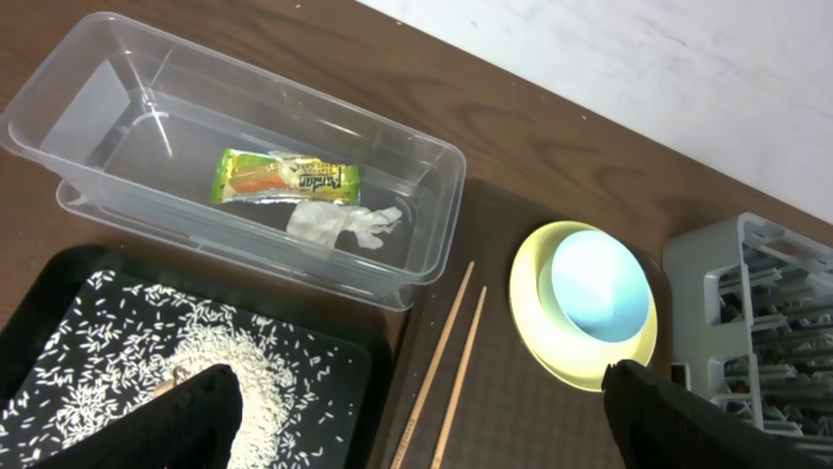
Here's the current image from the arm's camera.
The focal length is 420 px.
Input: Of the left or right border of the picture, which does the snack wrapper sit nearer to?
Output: Left.
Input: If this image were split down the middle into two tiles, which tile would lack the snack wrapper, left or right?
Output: Right.
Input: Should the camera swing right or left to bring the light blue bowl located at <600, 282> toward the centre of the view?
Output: Right.
